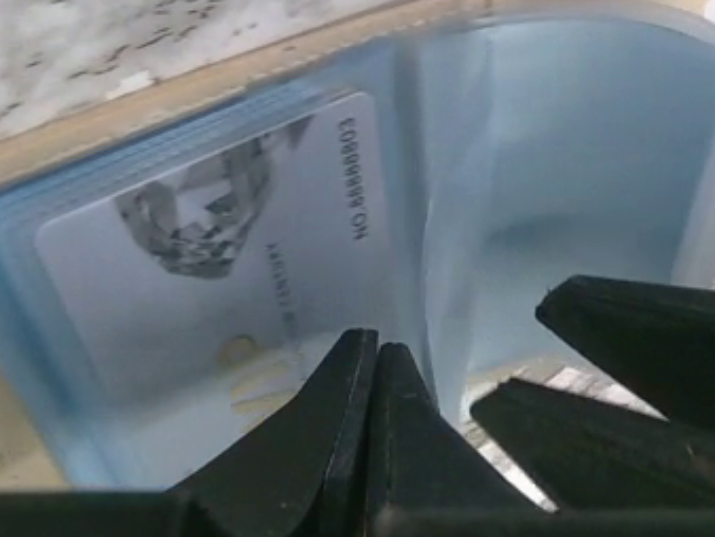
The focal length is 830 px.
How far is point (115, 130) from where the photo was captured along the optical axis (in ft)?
0.387

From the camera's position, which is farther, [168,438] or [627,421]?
[168,438]

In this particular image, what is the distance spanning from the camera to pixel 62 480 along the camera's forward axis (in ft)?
0.493

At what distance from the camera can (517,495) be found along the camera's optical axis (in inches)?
3.13

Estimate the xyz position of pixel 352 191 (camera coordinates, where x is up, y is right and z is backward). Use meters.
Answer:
(0.013, -0.001, -0.140)

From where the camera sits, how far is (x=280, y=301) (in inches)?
5.66

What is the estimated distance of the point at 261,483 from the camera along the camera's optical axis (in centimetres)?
8.3

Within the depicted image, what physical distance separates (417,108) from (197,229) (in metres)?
0.043

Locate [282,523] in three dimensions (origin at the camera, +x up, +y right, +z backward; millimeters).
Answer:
(-21, -6, -69)

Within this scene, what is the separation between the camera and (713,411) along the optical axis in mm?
150

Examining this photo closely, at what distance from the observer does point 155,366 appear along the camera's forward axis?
139 mm

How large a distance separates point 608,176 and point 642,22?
0.031 meters

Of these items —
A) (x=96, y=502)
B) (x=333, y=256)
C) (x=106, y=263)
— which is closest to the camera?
(x=96, y=502)

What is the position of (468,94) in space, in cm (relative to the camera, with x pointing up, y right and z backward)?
(3.1, 2.0, -14.5)

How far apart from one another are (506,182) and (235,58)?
0.201 feet

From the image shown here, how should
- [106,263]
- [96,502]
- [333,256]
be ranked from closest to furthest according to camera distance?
1. [96,502]
2. [106,263]
3. [333,256]

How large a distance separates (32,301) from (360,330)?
5.5cm

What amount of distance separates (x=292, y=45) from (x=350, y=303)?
1.93 inches

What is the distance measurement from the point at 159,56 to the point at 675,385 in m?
0.107

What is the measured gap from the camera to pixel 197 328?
0.453ft

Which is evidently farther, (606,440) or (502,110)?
(502,110)

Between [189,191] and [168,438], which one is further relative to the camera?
[168,438]

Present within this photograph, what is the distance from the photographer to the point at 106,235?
12.2 centimetres
